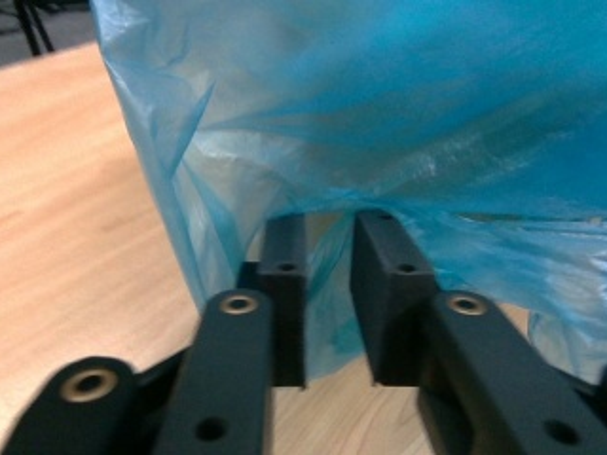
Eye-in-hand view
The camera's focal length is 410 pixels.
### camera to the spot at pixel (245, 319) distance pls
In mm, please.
Looks like 67 millimetres.

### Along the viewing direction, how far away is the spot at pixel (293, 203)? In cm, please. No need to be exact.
It's roughly 10 centimetres from the lens.

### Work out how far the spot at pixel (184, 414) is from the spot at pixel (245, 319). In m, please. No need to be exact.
Looks like 0.02 metres.

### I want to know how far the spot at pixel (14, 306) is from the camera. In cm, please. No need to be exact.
Close to 24 centimetres.

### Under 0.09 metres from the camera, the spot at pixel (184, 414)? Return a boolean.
True

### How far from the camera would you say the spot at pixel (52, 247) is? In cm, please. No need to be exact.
Approximately 27 centimetres.

